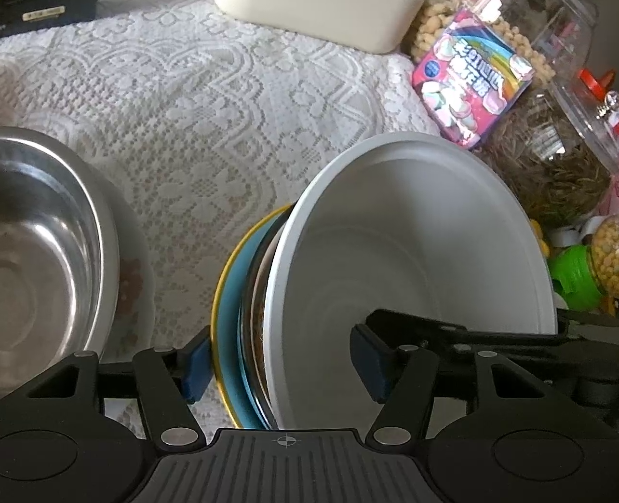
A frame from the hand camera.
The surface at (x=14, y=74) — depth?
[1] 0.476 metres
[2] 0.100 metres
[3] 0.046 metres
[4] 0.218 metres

[4] 0.218 metres

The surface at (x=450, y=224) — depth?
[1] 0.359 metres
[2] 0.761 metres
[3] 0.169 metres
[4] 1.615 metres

[3] 0.169 metres

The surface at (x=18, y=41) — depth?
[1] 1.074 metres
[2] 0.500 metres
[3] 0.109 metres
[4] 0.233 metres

[4] 0.233 metres

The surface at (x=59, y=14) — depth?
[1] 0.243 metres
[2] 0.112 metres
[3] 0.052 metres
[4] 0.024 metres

[1] 0.243 metres

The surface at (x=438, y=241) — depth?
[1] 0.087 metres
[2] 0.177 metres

[2] 0.177 metres

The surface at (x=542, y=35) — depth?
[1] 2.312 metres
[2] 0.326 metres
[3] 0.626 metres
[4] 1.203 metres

[2] 0.326 metres

